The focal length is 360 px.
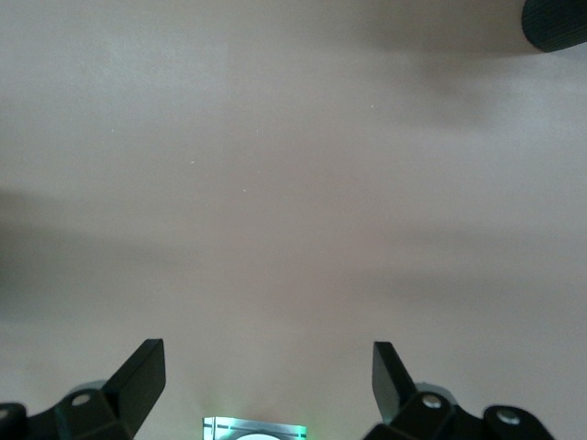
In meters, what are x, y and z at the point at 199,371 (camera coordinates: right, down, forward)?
(-0.175, 0.273, 0.641)

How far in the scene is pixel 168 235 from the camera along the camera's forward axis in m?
0.580

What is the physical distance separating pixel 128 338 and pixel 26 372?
22.0cm

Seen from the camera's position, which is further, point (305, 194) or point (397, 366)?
point (305, 194)

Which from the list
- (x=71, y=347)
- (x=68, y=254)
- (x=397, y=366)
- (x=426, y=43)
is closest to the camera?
(x=397, y=366)

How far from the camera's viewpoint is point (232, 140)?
539mm

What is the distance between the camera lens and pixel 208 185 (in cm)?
55.7

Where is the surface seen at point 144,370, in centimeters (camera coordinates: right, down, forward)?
(-5.5, 5.5, 12.9)

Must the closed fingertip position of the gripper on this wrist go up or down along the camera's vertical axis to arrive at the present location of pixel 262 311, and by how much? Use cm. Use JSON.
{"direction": "down", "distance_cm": 9.4}

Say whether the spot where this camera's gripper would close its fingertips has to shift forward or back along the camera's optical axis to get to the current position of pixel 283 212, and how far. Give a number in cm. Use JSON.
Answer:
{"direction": "forward", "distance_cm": 39.9}

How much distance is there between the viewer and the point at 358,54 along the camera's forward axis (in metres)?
0.502

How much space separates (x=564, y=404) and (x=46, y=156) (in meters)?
0.974

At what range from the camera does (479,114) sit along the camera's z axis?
515mm

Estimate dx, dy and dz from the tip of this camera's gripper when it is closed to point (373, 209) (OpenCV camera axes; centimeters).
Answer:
(13.3, -7.8, 39.2)

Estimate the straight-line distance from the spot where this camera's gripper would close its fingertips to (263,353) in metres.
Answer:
0.497

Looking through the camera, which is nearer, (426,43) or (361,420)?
(426,43)

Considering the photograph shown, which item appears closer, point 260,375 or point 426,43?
point 426,43

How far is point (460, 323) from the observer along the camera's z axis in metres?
0.597

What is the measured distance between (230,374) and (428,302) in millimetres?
372

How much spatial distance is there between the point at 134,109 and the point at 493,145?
1.779 feet

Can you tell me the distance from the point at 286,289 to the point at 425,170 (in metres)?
0.291

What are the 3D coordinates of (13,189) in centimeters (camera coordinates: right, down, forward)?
(-45.9, -5.2, 57.2)

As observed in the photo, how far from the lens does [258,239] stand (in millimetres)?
576

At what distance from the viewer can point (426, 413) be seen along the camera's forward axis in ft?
0.325

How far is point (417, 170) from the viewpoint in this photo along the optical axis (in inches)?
21.21

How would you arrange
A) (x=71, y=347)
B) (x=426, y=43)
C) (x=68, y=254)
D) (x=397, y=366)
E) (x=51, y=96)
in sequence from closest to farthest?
(x=397, y=366)
(x=426, y=43)
(x=51, y=96)
(x=68, y=254)
(x=71, y=347)

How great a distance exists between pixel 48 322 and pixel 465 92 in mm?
790
